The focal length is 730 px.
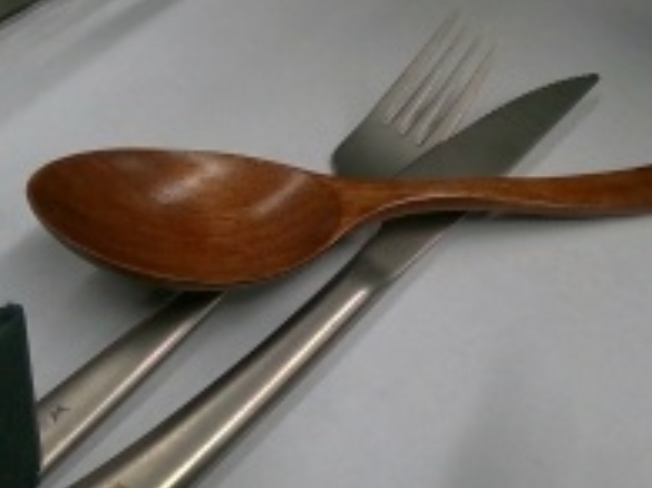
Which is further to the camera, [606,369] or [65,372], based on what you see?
[606,369]

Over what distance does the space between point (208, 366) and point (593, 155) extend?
13.7 cm

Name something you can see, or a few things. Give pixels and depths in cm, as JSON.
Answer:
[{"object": "wooden spoon", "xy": [252, 212], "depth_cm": 15.6}, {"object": "steel fork", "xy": [419, 98], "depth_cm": 22.6}]

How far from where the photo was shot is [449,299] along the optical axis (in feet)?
0.565

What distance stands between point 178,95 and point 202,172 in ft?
0.197

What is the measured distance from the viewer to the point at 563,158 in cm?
21.7

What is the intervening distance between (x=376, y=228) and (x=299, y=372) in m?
0.048

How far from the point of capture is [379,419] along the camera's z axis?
0.482 feet

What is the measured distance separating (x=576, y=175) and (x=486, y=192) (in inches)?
1.34

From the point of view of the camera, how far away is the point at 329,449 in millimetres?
140

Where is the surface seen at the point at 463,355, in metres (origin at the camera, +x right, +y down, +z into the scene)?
(0.031, 0.025, 0.161)

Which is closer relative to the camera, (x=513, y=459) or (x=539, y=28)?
(x=513, y=459)

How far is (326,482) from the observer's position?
5.33 inches

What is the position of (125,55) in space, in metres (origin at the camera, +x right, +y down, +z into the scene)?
(-0.060, -0.057, 0.220)

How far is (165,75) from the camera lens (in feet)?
0.709

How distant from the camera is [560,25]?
10.79 inches

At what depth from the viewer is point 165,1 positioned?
244mm

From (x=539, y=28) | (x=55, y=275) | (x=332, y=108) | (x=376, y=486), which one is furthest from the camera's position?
(x=539, y=28)
